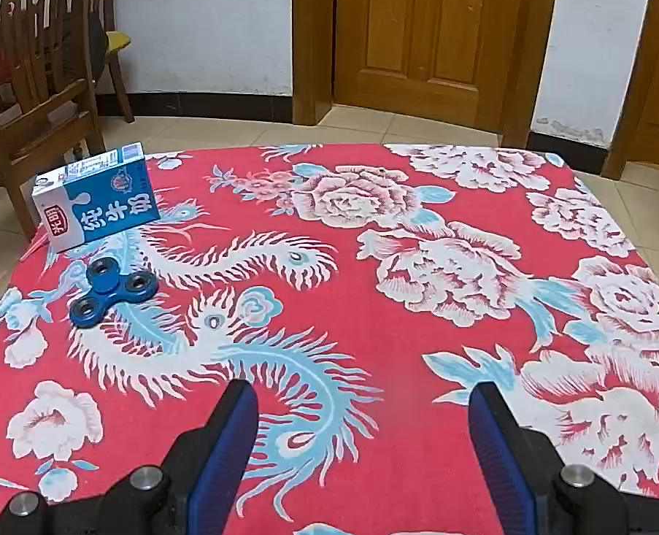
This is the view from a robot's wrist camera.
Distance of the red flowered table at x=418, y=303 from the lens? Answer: 30.6 cm
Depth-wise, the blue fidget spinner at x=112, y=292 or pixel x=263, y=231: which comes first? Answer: the blue fidget spinner at x=112, y=292
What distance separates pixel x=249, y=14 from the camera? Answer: 162.0 cm
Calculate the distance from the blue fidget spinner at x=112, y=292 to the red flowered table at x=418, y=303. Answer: 22.4 cm
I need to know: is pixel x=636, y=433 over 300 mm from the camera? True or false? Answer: false
